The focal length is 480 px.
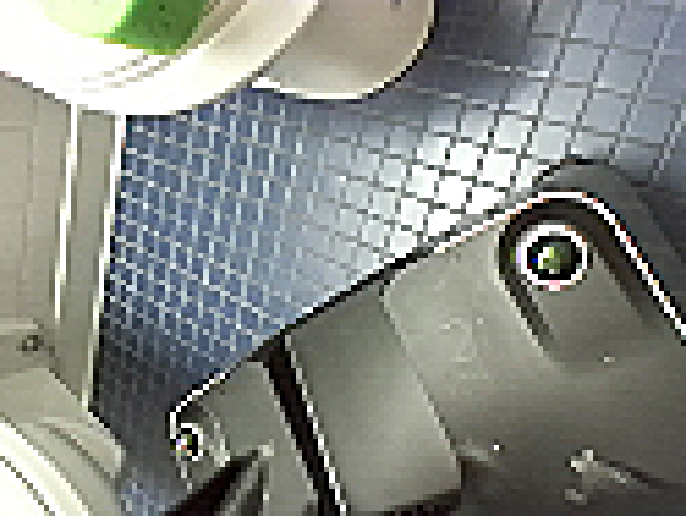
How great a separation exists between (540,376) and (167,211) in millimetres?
849

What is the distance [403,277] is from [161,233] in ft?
2.414

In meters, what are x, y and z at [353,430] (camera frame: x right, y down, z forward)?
(0.013, 0.205, 0.565)

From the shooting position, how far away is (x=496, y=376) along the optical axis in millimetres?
438

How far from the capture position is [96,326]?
1.212 metres

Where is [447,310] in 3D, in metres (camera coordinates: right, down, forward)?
(0.100, 0.050, 0.458)

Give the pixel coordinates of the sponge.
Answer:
[145,19]

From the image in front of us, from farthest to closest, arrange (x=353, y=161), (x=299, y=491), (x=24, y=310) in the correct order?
(x=24, y=310) > (x=353, y=161) > (x=299, y=491)

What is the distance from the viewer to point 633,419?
0.383 m

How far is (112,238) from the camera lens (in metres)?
1.145

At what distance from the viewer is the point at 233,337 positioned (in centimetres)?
98.7

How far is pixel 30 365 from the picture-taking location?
3.507 ft

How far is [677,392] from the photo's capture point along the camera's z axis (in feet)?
1.201

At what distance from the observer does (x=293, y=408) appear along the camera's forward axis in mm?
601

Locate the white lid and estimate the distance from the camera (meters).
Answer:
(216, 68), 0.421 meters

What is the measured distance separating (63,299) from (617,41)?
1.184 m

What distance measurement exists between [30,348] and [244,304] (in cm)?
51.7

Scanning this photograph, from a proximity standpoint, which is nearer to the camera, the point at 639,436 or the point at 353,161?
the point at 639,436

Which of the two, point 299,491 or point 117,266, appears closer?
point 299,491
